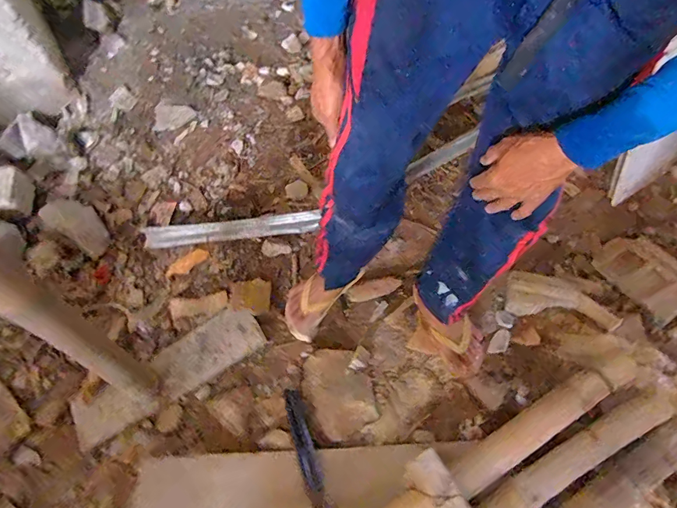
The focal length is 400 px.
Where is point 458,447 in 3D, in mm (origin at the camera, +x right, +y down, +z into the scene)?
(242, 390, 813)

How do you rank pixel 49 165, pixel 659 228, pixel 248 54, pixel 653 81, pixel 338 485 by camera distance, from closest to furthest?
pixel 653 81, pixel 338 485, pixel 659 228, pixel 49 165, pixel 248 54

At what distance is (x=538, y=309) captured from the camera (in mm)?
967

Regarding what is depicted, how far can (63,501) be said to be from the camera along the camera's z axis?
867 mm

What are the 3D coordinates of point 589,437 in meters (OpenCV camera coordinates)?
(0.478, 0.350, 0.770)

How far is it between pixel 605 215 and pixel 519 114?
31.06 inches

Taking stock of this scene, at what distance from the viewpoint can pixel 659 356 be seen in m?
0.877

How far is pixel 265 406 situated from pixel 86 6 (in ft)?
4.752

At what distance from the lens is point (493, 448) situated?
2.612 ft

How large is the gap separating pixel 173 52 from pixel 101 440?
1291 mm

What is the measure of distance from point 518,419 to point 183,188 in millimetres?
1107

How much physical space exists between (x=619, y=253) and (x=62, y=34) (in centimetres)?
184.0

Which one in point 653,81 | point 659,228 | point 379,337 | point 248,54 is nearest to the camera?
point 653,81

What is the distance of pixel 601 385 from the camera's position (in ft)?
2.764

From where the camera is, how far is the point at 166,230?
117.6 cm

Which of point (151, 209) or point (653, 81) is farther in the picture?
point (151, 209)

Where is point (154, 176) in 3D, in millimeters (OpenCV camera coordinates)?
(-594, -249, 1300)

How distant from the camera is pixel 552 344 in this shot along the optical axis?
0.925 m

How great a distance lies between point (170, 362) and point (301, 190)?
598mm

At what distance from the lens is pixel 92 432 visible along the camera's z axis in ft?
3.050

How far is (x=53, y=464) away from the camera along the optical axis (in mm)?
897

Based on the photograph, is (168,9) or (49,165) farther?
(168,9)
